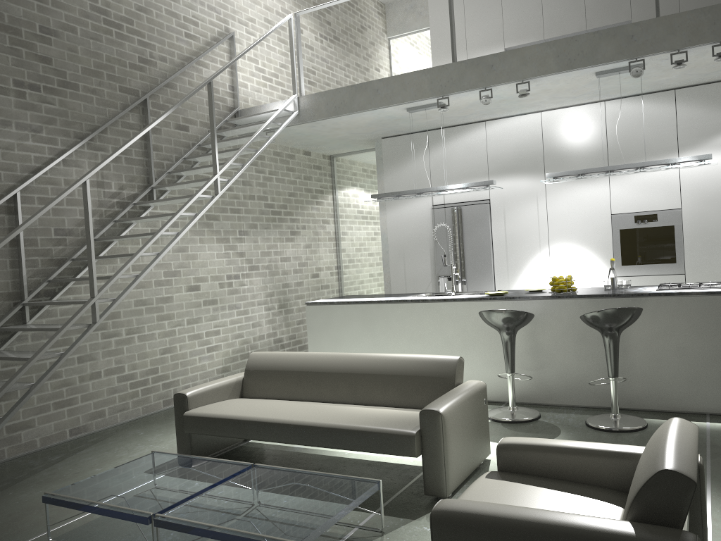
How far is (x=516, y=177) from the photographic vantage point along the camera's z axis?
7471 mm

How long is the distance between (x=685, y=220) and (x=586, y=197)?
3.42ft

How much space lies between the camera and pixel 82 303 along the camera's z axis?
470cm

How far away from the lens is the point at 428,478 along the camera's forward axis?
357cm

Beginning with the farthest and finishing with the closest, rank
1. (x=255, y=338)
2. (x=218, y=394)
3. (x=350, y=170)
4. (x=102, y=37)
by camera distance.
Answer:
(x=350, y=170) > (x=255, y=338) > (x=102, y=37) > (x=218, y=394)

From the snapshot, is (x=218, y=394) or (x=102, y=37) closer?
(x=218, y=394)

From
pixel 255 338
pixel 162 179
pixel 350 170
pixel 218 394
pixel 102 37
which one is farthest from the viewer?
pixel 350 170

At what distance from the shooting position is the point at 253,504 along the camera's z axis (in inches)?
119

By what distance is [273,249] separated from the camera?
8.11 metres

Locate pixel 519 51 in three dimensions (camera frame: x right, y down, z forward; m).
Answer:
(1.50, -2.07, 5.90)

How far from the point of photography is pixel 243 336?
751 cm

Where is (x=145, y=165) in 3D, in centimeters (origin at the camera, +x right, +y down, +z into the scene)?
(-217, -106, 631)

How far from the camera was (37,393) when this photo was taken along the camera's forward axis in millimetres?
5192

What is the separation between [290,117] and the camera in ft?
23.0

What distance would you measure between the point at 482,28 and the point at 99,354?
7.42 meters

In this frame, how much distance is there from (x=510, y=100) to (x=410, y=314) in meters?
2.58

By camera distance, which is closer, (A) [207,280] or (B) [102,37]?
(B) [102,37]

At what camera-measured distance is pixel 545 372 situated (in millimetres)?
5536

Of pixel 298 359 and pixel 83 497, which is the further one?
pixel 298 359

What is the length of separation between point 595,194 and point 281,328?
13.7 feet

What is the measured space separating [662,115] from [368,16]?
5.83m

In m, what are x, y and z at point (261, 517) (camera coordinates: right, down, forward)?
(-0.45, 1.13, 2.86)

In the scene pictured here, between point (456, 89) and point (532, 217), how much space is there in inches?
78.1
